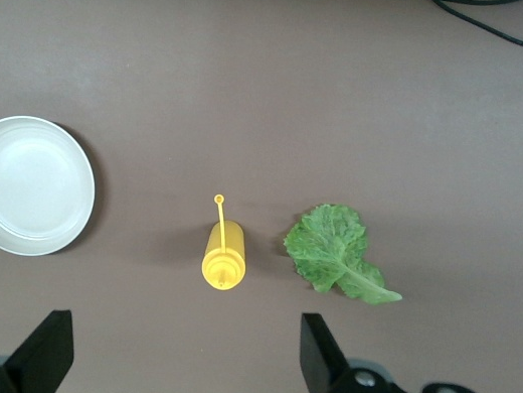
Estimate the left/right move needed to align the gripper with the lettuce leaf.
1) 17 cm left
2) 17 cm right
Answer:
2
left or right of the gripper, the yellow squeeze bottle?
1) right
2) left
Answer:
1
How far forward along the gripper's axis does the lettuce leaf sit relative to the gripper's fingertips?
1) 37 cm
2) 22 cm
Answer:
1
